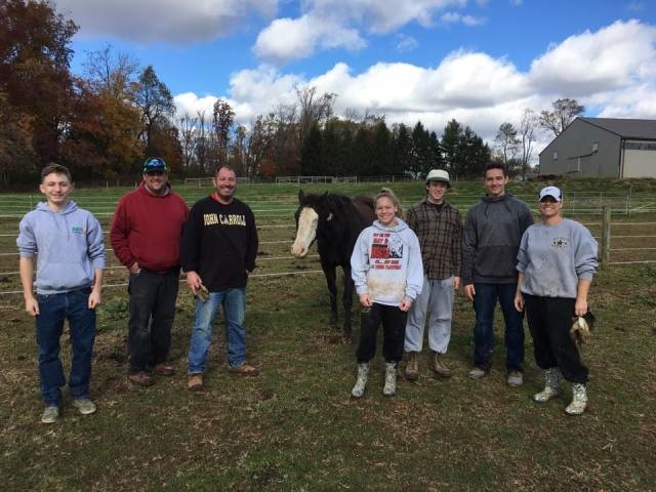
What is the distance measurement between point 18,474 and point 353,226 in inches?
146

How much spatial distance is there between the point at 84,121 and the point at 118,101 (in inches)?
248

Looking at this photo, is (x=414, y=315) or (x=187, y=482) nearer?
(x=187, y=482)

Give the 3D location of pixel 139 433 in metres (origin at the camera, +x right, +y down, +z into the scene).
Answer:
(-1.33, 1.32, 3.06)

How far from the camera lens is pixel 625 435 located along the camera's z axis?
3057 millimetres

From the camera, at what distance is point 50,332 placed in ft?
10.1

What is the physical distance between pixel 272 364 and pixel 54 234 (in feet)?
7.28

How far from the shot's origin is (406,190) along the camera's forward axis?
31594 mm

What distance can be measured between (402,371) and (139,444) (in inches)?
90.4

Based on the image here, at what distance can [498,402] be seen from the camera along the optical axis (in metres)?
3.53

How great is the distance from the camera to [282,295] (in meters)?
6.74

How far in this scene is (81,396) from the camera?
333 cm

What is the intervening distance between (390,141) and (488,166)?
182ft

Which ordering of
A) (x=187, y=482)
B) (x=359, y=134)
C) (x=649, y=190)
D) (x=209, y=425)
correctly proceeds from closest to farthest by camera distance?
(x=187, y=482) → (x=209, y=425) → (x=649, y=190) → (x=359, y=134)

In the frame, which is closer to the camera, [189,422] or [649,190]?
[189,422]

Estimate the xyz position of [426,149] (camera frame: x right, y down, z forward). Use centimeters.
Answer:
(1375, -1346, 6006)

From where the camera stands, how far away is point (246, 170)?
60969 millimetres

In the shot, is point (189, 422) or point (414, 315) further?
point (414, 315)

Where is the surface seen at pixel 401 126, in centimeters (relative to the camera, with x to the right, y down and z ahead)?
(1073, -1749, 6328)

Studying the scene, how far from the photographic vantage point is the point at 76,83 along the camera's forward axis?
37750 mm

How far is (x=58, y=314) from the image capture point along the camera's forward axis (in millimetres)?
3064

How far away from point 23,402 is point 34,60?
3917 cm

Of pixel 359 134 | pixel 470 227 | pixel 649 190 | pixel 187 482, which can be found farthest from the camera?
pixel 359 134
